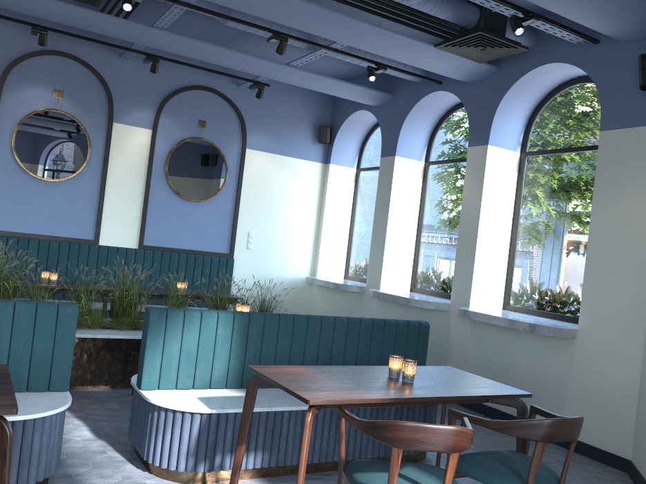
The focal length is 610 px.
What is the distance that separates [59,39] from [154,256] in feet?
9.24

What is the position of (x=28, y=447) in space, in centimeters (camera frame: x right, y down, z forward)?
(-146, 102, 306)

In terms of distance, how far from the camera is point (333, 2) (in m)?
6.19

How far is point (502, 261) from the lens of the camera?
6490mm

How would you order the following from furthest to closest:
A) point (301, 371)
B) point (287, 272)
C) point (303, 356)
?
point (287, 272) → point (303, 356) → point (301, 371)

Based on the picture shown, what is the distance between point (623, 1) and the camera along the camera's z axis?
14.3 feet

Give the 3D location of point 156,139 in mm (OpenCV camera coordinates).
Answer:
(-2132, -1317, 7909)

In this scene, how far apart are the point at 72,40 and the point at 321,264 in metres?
4.39

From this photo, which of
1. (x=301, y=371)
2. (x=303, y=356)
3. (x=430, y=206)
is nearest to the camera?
(x=301, y=371)

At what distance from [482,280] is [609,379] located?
69.3 inches

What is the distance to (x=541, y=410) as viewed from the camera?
3.25m

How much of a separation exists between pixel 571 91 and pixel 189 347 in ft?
14.9

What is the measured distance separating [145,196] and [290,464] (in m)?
4.96

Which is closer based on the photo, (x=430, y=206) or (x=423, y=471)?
(x=423, y=471)

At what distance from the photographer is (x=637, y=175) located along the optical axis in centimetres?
484

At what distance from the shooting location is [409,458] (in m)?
4.30

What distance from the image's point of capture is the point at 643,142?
4.82m

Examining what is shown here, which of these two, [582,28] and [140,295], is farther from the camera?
[140,295]

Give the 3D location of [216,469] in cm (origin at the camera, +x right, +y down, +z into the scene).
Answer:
(-61, 131, 354)

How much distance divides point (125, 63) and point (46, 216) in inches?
83.4

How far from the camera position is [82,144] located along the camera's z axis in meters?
7.46

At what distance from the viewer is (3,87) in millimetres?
7024

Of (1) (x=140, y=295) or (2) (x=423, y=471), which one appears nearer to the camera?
(2) (x=423, y=471)
